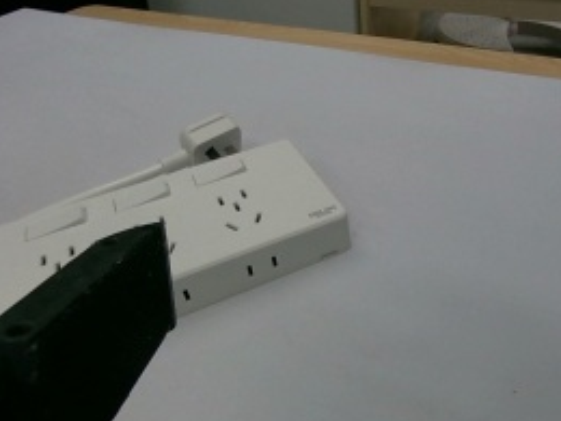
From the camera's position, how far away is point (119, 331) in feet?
0.26

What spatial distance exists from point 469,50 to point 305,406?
41.8 cm

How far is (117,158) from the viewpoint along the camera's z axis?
356 mm

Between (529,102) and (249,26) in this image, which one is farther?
(249,26)

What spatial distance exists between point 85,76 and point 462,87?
14.11 inches

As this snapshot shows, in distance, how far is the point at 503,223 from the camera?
0.24m

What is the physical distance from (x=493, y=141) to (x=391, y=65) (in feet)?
0.49

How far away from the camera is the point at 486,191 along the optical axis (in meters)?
0.27

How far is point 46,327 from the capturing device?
0.06 metres

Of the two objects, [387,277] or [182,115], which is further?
[182,115]

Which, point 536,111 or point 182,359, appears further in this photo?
point 536,111

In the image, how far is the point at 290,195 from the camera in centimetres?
25.2

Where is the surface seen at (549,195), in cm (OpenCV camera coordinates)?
(15.7, -0.9, 25.5)

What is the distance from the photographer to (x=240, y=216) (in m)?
0.24

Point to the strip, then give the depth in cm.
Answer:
(201, 212), 25.2 cm

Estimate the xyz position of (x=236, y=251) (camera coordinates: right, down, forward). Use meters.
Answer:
(-0.020, 0.019, 0.226)

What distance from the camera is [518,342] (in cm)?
18.9

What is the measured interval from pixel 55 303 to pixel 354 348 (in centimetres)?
15.4
